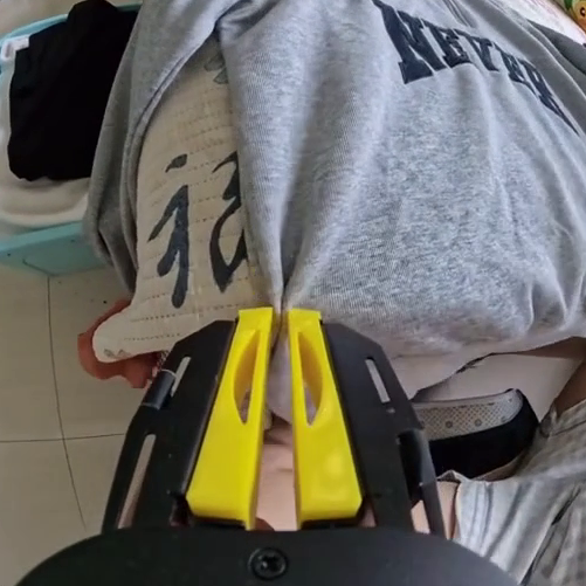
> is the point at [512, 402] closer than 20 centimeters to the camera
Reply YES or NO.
NO
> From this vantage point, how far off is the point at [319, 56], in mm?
214
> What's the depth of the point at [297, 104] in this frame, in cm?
19.9
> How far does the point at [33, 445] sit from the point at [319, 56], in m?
0.809
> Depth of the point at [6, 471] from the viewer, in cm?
47.2
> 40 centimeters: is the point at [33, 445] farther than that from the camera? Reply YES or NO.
YES
